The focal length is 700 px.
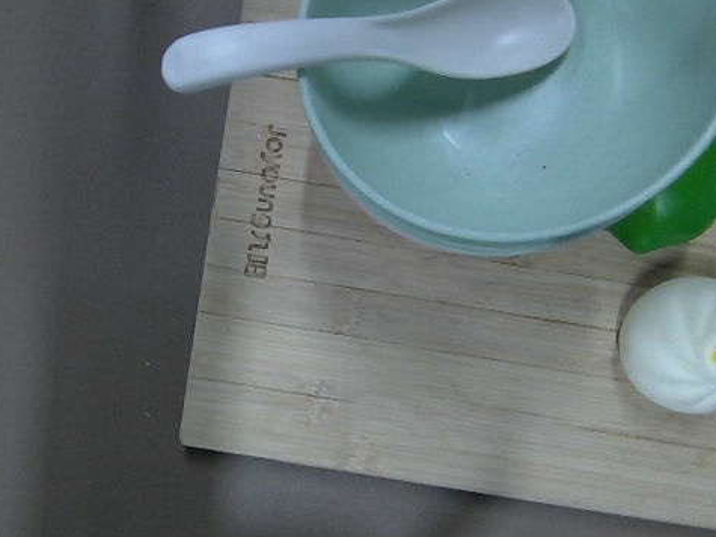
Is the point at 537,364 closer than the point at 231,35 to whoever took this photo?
No

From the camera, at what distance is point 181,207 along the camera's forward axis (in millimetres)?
333

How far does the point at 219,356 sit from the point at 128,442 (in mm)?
63

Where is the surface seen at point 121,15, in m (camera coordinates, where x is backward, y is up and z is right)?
(-0.330, 0.121, -0.113)

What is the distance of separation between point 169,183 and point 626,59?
8.10 inches

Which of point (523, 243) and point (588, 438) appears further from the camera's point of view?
point (588, 438)

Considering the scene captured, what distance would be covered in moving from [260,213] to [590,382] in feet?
0.58

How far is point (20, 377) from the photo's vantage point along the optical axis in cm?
33.6

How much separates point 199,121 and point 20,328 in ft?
0.44

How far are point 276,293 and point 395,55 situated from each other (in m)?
0.13

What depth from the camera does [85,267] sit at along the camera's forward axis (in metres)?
0.33

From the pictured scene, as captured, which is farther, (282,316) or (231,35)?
(282,316)

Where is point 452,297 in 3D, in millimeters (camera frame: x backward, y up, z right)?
(-333, -14, 45)

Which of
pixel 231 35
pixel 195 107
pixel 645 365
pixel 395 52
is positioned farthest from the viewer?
pixel 195 107

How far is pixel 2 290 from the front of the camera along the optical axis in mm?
334

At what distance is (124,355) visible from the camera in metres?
0.34

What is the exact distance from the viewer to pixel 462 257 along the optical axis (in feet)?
1.09

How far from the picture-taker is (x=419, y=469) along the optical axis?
0.34m

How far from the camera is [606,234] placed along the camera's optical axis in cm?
33.4

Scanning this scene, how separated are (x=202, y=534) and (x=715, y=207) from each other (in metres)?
0.28

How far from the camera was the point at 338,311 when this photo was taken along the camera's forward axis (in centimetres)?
33.2

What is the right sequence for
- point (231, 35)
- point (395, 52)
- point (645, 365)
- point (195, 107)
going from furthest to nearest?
point (195, 107) → point (645, 365) → point (395, 52) → point (231, 35)

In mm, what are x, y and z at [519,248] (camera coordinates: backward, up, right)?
(-227, 7, 52)
